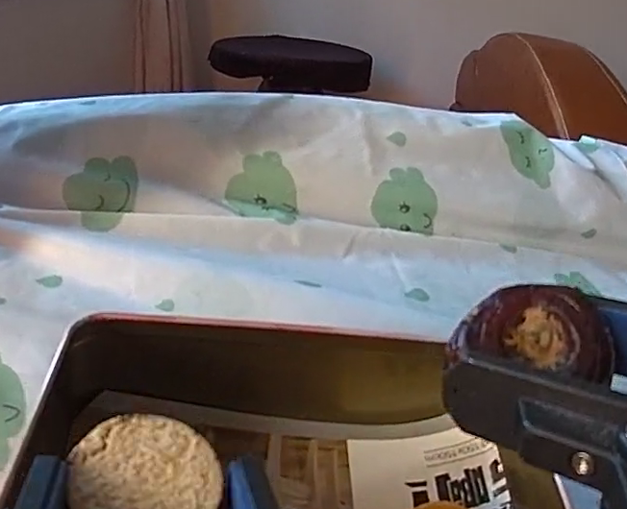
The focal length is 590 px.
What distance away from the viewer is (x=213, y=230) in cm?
31.9

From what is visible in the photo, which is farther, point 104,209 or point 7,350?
point 104,209

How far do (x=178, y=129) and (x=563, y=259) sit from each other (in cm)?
26.7

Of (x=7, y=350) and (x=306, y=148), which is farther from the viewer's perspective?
(x=306, y=148)

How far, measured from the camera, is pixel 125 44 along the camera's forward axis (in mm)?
2069

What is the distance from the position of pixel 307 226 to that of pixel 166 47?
204.3 centimetres

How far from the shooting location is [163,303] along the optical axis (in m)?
0.267

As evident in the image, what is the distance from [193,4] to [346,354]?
243.6 centimetres

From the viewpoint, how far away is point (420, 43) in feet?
7.724

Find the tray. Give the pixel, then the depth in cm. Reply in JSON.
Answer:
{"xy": [163, 341], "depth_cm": 18.8}

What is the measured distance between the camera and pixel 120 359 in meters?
0.190

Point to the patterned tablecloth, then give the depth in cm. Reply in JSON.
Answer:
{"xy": [260, 245], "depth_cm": 31.8}

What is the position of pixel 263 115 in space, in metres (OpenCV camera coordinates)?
(-0.029, -0.090, 0.377)

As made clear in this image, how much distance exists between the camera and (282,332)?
7.45 inches

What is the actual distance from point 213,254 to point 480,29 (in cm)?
233.9

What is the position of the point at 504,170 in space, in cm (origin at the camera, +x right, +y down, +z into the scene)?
(13.8, -6.1, 40.2)

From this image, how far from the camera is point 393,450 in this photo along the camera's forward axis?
0.204 metres

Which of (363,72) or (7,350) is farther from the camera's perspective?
(363,72)

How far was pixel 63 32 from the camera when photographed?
1648 millimetres
